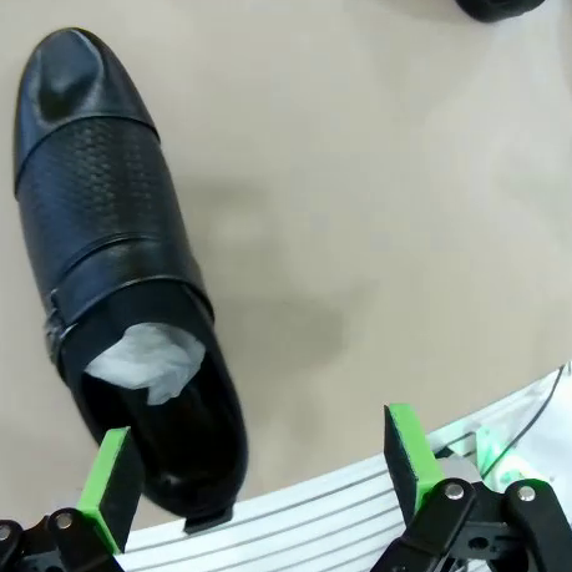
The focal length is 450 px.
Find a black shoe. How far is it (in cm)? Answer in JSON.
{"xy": [110, 254], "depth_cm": 18.3}
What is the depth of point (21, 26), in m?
0.223
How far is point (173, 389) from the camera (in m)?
0.209
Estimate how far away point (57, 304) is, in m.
0.187
